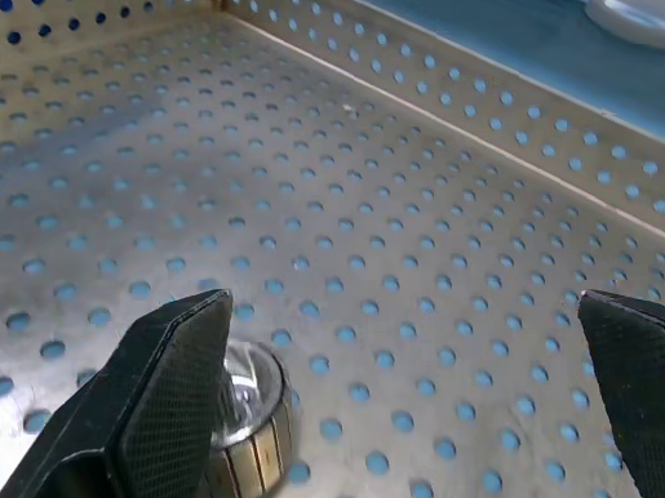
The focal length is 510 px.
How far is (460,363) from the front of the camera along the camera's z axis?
0.168 m

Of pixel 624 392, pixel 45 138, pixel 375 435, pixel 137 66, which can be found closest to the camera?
pixel 624 392

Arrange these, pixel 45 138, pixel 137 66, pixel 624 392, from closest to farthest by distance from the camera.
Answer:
pixel 624 392 < pixel 45 138 < pixel 137 66

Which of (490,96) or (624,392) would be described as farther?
(490,96)

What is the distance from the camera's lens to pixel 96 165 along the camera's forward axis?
204 mm

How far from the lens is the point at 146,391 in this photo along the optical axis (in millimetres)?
65

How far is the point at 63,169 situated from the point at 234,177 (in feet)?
0.211

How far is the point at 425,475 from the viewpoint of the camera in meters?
0.139

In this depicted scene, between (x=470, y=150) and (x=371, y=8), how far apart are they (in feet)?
0.302

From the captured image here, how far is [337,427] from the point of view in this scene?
144mm

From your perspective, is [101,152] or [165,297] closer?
[165,297]

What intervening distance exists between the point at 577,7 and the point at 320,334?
0.476m

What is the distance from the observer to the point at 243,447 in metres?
0.114

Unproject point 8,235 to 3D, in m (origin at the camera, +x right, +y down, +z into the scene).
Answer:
(-0.107, -0.004, 0.170)

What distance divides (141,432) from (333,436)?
0.089 m

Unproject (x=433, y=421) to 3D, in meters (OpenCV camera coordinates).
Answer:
(0.030, 0.052, 0.151)

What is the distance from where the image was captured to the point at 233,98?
25.5cm

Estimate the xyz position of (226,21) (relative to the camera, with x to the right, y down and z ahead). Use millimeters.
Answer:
(-64, -138, 312)

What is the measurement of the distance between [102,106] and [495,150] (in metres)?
0.194

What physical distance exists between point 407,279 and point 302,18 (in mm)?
182

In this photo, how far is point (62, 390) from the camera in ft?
0.448

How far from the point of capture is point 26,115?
0.215m

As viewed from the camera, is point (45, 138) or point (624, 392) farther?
point (45, 138)
